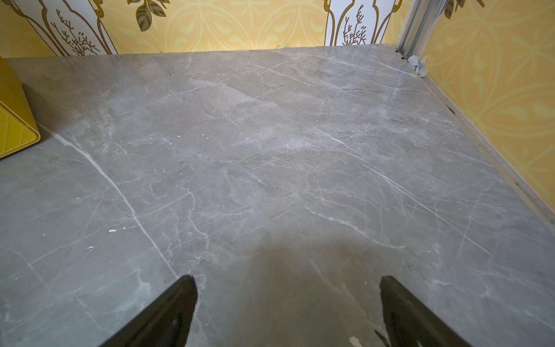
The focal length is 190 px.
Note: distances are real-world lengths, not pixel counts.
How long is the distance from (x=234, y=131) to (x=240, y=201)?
96mm

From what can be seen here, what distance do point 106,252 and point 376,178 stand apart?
0.249 metres

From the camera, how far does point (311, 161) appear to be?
21.4cm

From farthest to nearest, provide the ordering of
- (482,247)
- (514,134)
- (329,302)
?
(514,134) > (482,247) > (329,302)

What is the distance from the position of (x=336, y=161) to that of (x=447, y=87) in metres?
0.301

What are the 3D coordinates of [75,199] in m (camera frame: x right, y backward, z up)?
(-0.199, -0.186, -0.023)

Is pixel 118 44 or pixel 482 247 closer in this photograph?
pixel 482 247

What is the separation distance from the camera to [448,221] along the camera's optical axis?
0.566ft

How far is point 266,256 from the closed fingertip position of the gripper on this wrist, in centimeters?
6.3

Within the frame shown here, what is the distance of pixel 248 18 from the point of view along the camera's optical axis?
0.384 m

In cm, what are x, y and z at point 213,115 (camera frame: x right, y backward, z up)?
(-9.4, -26.2, 7.4)

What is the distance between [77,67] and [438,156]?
0.570 meters

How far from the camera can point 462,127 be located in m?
0.246

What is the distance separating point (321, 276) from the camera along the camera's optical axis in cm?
14.7

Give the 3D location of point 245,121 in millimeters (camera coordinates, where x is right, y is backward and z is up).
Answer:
(-49, -253, 63)

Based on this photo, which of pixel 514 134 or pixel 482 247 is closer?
pixel 482 247

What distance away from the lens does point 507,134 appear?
0.261 metres

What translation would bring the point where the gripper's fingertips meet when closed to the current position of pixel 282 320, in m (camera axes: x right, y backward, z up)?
(-0.001, -0.037, -0.041)

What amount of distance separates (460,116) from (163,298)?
438mm

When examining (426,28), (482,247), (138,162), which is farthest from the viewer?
(426,28)

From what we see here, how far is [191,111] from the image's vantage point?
0.877 feet

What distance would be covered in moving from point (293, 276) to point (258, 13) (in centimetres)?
43.5

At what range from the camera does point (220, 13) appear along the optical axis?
0.375m

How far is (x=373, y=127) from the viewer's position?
0.246m

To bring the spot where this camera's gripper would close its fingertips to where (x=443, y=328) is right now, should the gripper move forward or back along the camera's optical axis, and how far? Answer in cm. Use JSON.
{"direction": "back", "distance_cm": 3.1}

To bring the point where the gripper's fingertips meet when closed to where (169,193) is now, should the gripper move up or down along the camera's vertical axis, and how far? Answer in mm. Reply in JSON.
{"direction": "up", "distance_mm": 33}
